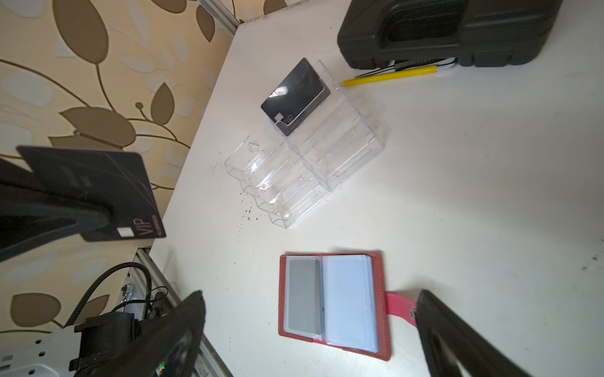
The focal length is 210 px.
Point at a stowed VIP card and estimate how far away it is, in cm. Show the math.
Pixel: (300, 92)
Endpoints: (272, 121), (318, 74)
Span in the image = sqrt((318 - 272)^2 + (121 - 74)^2) = 66 px
Physical span: about 8.7 cm
Distance = focal length * physical span / span in the image = 210 * 8.7 / 66 = 27.7 cm
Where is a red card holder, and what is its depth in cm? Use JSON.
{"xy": [393, 304], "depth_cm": 23.5}
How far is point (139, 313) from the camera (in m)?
0.531
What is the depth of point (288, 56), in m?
0.464
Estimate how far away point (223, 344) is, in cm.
36.0
